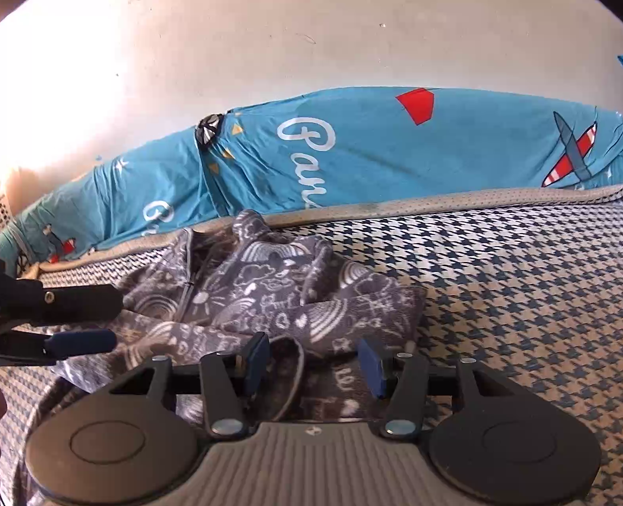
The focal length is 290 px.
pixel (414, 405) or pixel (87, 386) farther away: Pixel (87, 386).
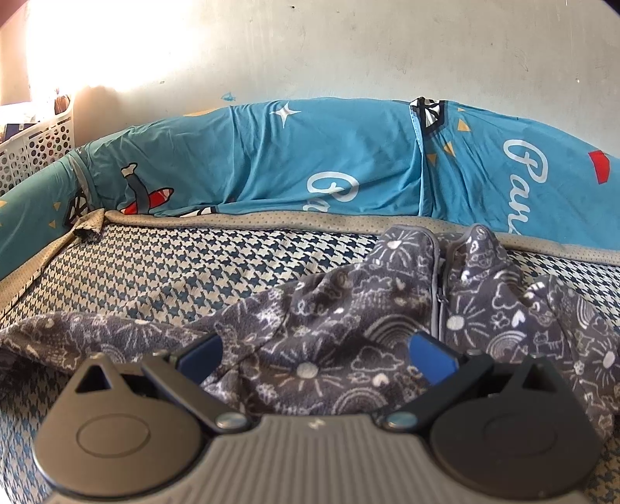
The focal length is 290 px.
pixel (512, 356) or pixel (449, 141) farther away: Pixel (449, 141).
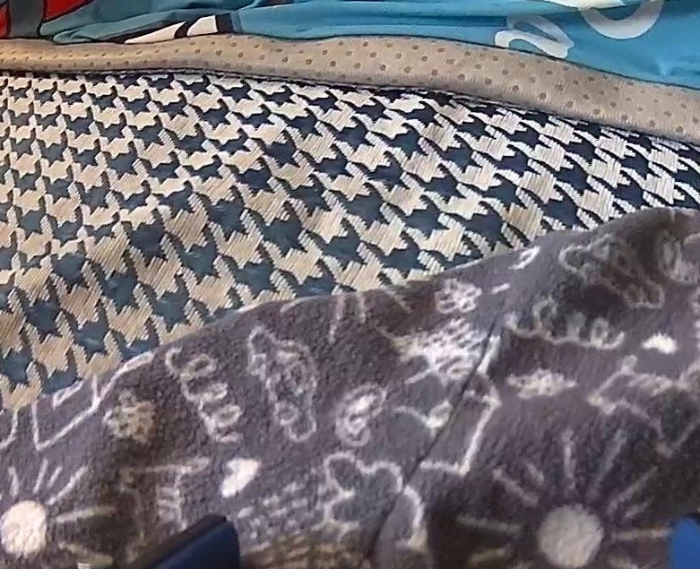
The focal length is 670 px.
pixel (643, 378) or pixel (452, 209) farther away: Pixel (452, 209).
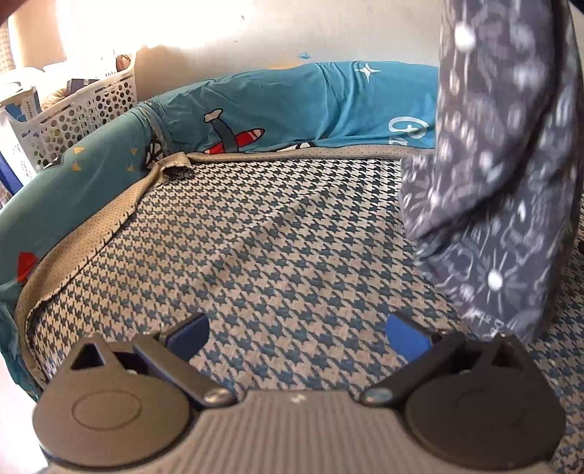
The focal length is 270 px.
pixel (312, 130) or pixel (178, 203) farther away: Pixel (312, 130).
